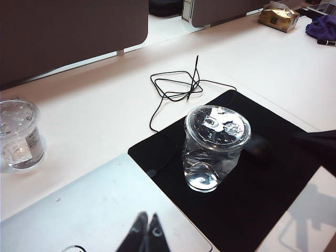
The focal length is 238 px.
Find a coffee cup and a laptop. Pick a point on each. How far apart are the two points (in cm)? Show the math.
Coffee cup: at (212, 152), depth ≈ 34.2 cm
Laptop: at (95, 210), depth ≈ 37.6 cm
Gap in the image plane ≈ 20.3 cm
Depth gap = 37.6 − 34.2 = 3.4 cm
Straight-line distance = √(gap in the image plane² + depth gap²) = √(20.3² + 3.4²) = 20.6 cm
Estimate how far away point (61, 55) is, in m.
0.62
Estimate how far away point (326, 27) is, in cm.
94.5
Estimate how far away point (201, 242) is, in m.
0.36
